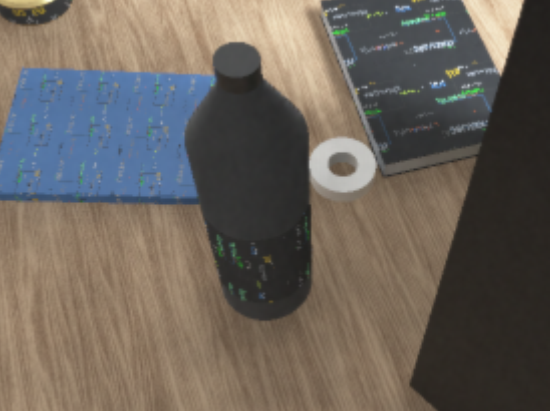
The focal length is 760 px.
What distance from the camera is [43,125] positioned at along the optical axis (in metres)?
0.857

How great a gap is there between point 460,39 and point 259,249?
423 millimetres

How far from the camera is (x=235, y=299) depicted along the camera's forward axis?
0.719 metres

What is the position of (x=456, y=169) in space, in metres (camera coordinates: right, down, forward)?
(0.198, -0.040, 0.821)

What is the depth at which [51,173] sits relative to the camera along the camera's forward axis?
82.4 centimetres

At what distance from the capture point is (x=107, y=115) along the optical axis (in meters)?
0.861

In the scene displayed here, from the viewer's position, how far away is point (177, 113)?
2.817ft

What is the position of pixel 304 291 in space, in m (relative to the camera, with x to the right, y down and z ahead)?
(0.028, 0.082, 0.729)

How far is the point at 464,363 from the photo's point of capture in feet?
1.858

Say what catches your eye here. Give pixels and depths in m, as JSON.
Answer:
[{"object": "book", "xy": [99, 137], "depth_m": 0.846}]

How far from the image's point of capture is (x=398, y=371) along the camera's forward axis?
703 millimetres

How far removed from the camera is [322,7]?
932mm
